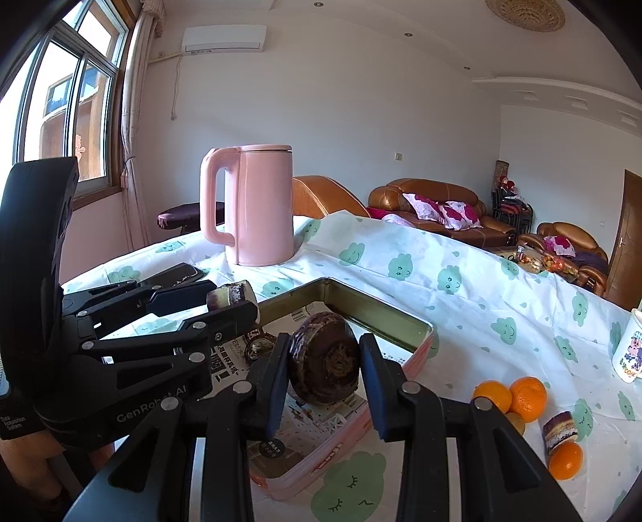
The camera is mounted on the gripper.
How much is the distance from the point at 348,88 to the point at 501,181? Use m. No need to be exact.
2.97
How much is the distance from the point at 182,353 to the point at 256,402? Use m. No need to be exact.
0.05
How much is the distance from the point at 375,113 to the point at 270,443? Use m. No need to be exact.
3.02
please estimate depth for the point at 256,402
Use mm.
71
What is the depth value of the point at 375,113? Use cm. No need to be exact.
233
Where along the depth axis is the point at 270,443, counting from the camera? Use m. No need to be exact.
0.15
